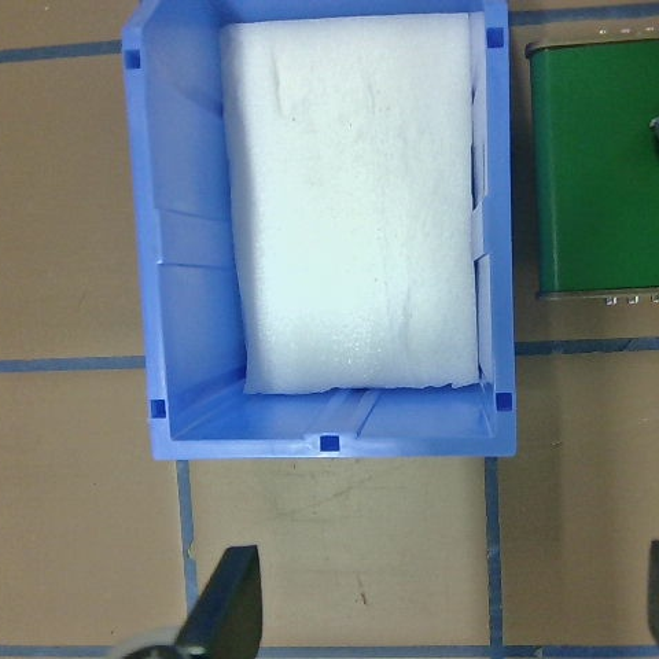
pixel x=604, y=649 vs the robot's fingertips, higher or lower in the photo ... lower
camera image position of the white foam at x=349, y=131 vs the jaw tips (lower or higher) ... higher
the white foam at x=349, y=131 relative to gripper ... 5.0 cm to the left / 16.2 cm up / 29.4 cm forward
